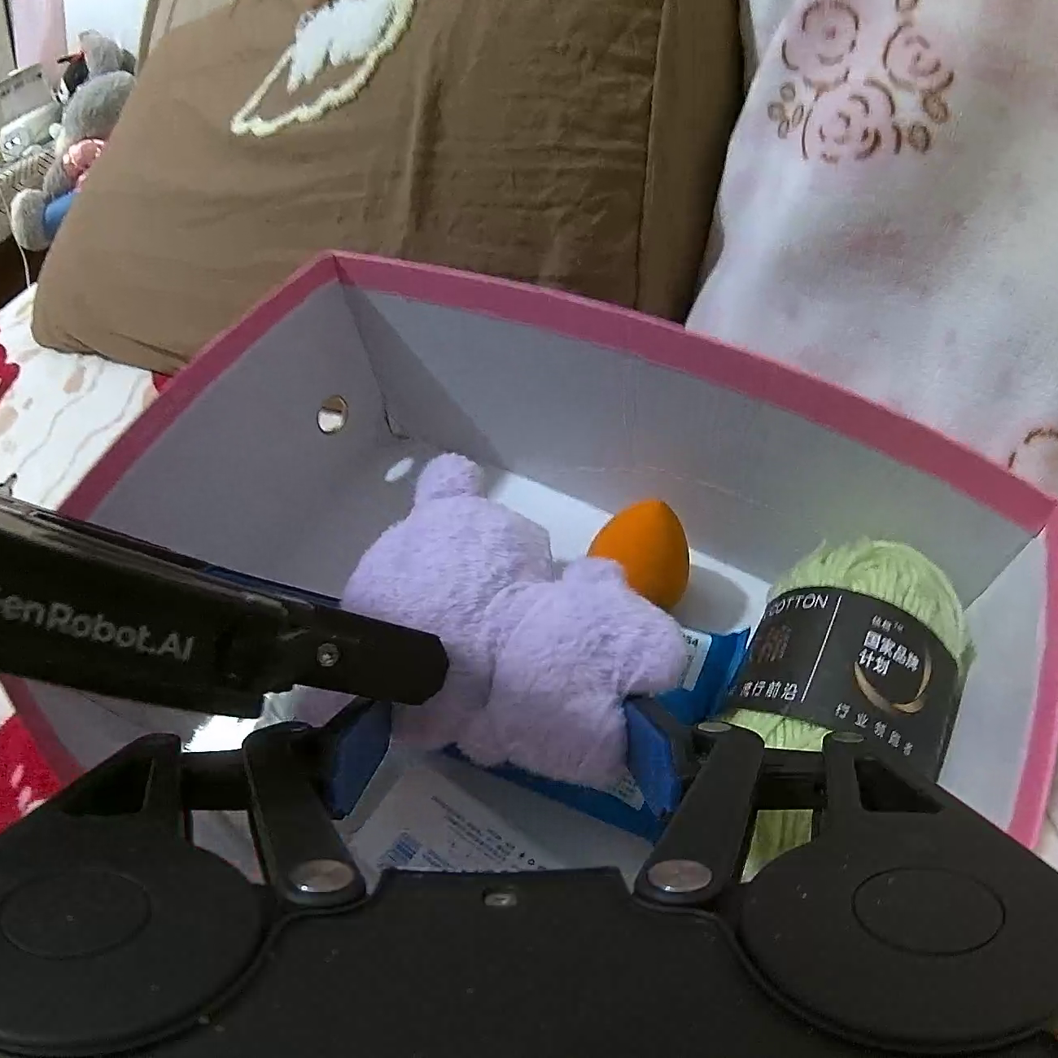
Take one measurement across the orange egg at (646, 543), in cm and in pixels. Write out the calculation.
Actual span ≈ 3.4 cm
Edges: (612, 517), (688, 576)
Apparent span = sqrt((688 - 612)^2 + (576 - 517)^2) = 96 px
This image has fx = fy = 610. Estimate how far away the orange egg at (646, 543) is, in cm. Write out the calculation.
Depth = focal length * actual span / apparent span = 610 * 3.4 / 96 = 21.6 cm
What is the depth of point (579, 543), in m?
0.254
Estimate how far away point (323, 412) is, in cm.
25.8
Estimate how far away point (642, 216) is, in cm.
19.6
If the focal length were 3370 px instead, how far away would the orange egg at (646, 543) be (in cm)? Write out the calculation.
Depth = focal length * actual span / apparent span = 3370 * 3.4 / 96 = 119.4 cm
